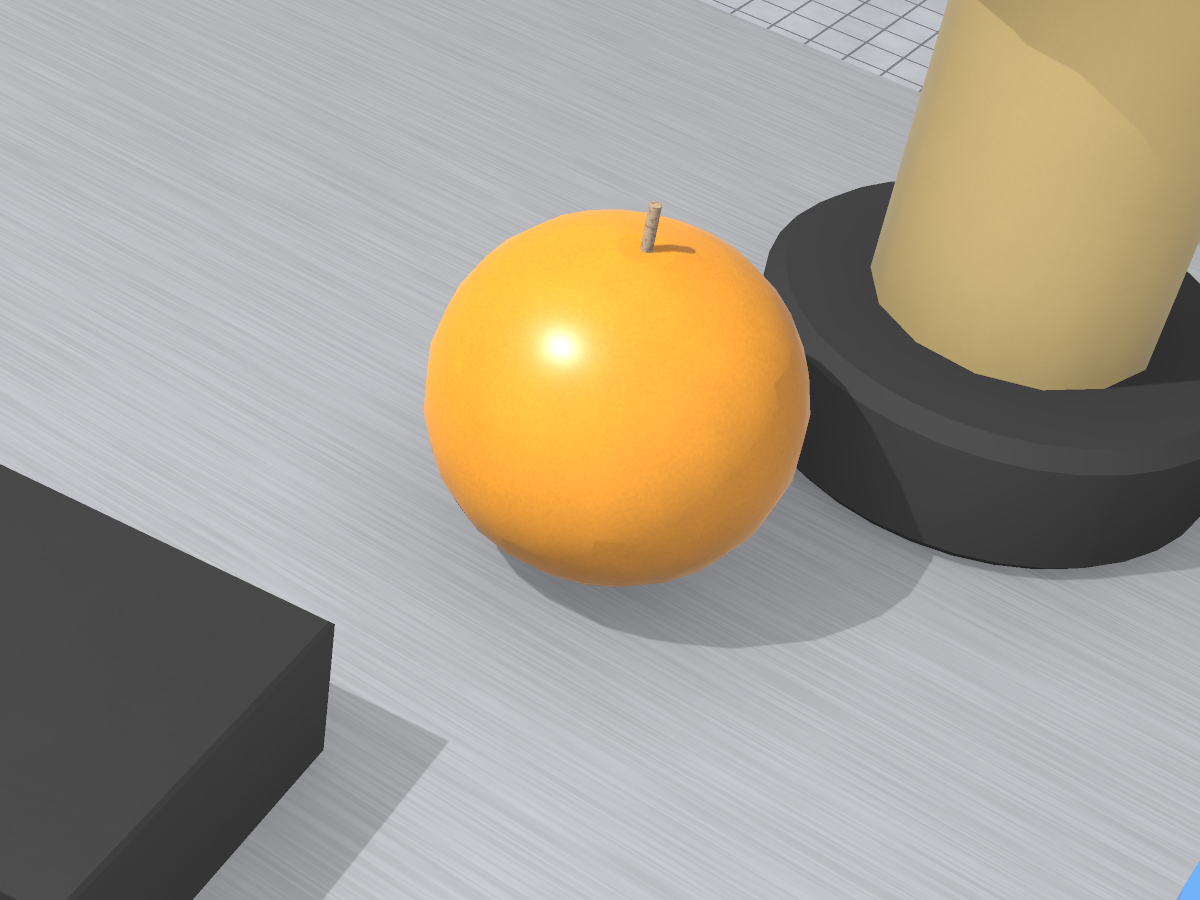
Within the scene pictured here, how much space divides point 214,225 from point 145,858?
0.224 m

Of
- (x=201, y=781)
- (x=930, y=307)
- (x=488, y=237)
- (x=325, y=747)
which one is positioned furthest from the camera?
(x=488, y=237)

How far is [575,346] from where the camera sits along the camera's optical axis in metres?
0.348

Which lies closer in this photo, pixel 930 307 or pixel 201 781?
pixel 201 781

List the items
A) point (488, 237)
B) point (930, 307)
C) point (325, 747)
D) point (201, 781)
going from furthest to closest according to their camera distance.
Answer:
point (488, 237), point (930, 307), point (325, 747), point (201, 781)

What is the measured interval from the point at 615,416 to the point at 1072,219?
0.369ft

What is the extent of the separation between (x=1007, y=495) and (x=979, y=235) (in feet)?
0.184

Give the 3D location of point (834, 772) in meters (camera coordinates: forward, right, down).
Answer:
(0.362, 0.046, 0.063)

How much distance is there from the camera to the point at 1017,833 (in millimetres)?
357

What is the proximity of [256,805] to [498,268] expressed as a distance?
11.3 centimetres

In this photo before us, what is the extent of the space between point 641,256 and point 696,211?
0.535ft

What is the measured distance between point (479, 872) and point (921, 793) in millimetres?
90

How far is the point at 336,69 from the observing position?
551mm

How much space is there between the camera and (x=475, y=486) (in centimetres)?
36.3

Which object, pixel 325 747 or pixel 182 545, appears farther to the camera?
pixel 182 545

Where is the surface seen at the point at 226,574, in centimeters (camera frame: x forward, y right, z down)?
(33.0, -6.6, 2.2)

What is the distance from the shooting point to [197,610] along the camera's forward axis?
1.057ft

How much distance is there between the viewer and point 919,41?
6.907 feet

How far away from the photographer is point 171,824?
11.61 inches

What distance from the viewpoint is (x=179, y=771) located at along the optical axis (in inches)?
11.58

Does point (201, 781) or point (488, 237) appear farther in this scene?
point (488, 237)

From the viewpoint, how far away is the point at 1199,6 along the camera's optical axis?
35.7 cm

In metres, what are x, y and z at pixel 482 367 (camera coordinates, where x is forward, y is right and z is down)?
(0.356, -0.022, -0.016)
